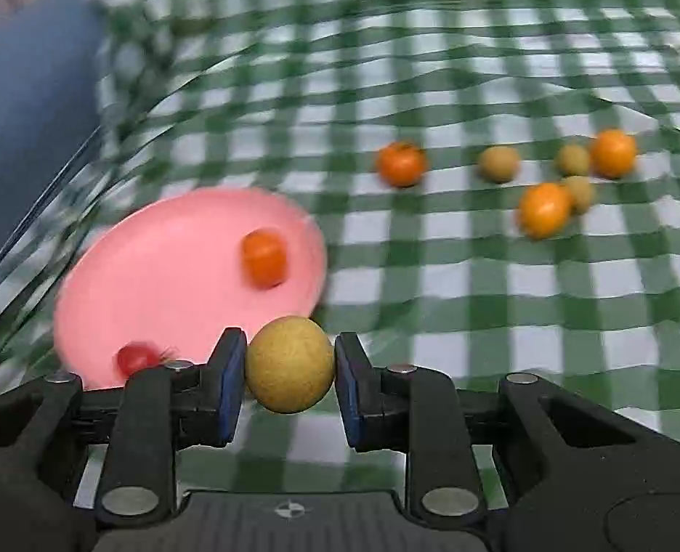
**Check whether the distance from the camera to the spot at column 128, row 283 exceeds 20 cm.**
yes

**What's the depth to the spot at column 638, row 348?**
29.2 cm

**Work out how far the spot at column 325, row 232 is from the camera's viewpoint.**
41.8 cm

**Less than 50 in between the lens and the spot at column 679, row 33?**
yes

